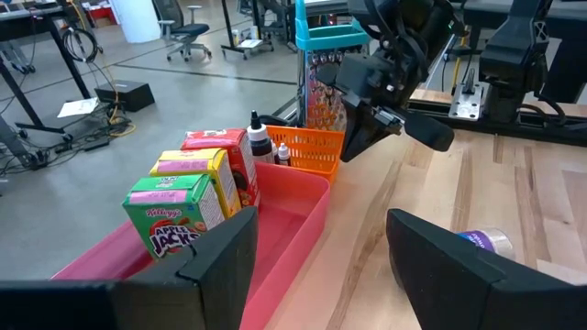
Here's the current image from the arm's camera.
- Is the target, the green box at x=171, y=205, left or right of where the fingers are?
= left
- Is the red tray at x=294, y=191 less than 12 cm from where the fingers end? Return a boolean.
= False
- Figure out whether the red box at x=227, y=138 lies left or right of the hand.
= left
- How far must the fingertips go to be at the small bottle at x=284, y=150? Report lengths in cm. Leave out the unit.
= 36.8
- Depth of the red box at x=227, y=138 from the viewer? Report lengths in cm. Leave out the unit.
= 34.5
